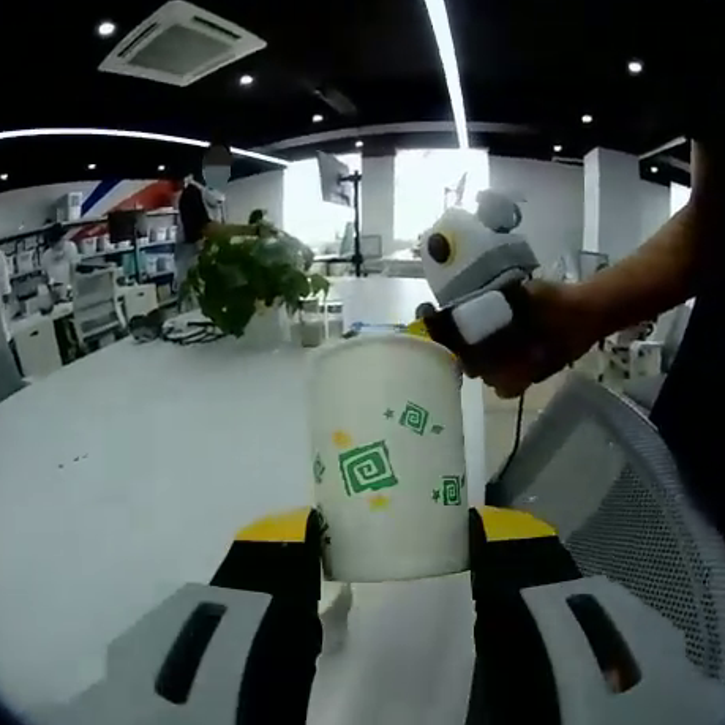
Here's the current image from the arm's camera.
> How much is the width of the paper cup in millimetres? Roughly is fine.
50
> Estimate the true distance between the paper cup seen at (387, 416) and the potted green plant seen at (244, 278). Answer in millimetres. Roughly is fine.
721
